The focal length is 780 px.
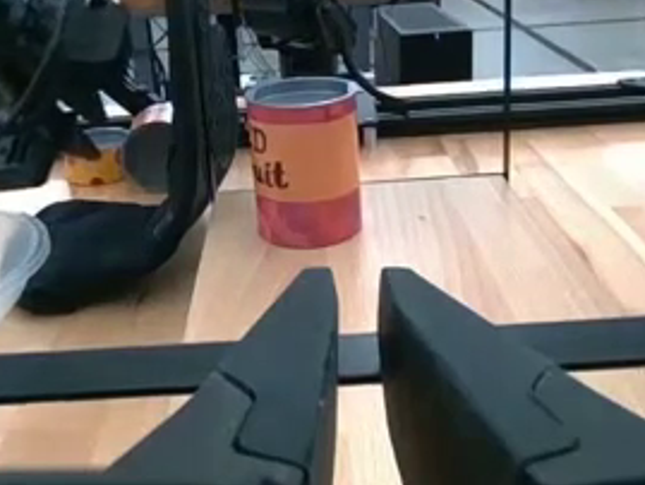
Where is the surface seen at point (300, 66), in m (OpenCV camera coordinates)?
(-0.021, -0.168, 0.727)

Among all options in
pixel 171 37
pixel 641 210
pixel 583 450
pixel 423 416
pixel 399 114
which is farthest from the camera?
pixel 399 114

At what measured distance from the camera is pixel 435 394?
83mm

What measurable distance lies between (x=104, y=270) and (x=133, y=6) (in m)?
1.602

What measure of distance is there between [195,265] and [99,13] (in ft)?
0.601

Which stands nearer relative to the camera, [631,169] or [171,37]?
[171,37]

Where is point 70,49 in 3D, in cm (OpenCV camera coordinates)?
(-16.9, -12.9, 50.5)

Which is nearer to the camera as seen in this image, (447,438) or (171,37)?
(447,438)

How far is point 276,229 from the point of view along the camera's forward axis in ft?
1.491

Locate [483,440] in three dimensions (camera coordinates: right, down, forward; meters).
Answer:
(0.014, 0.017, 0.071)

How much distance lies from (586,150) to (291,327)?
2.191ft

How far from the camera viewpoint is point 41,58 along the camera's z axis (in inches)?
19.82

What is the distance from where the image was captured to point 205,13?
499mm

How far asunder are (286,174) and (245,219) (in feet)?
0.237

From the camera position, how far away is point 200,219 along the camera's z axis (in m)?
0.544

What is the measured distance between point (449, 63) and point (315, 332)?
263.0cm

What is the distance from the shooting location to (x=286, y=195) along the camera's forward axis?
44.0cm

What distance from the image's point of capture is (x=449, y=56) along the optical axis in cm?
259.3

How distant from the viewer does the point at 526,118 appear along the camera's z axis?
76.6 centimetres

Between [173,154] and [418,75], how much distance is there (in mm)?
2197

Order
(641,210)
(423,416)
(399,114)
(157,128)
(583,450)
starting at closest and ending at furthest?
1. (583,450)
2. (423,416)
3. (641,210)
4. (157,128)
5. (399,114)

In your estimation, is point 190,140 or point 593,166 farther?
point 593,166

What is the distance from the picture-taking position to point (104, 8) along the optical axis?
1.689 feet
